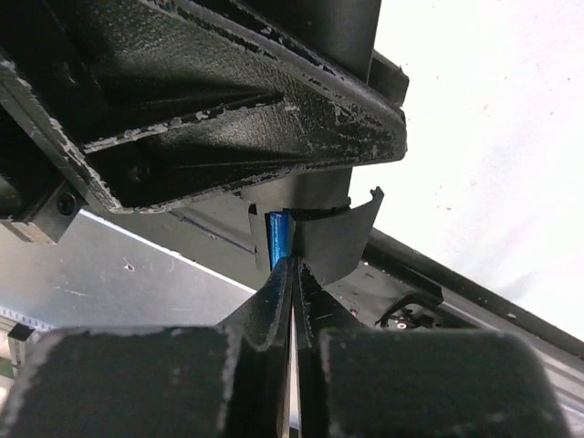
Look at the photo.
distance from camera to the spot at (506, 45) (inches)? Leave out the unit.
8.4
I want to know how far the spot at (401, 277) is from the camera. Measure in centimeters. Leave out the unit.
37.5
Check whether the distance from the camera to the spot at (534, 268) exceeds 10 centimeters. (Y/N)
Y.
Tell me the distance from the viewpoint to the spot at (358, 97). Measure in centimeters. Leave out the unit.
7.7
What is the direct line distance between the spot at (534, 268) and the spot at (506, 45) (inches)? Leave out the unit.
8.4
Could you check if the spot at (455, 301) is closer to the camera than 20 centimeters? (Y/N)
N.
